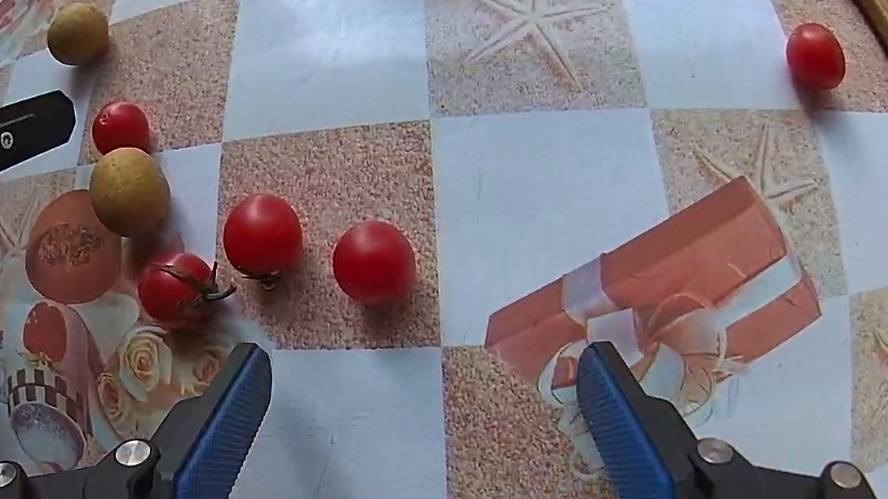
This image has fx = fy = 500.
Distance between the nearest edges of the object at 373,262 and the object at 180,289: 0.029 metres
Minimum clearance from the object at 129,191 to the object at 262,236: 0.026 metres
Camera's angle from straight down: 10 deg
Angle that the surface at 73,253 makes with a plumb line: 90 deg
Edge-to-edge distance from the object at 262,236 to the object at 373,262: 0.012 metres
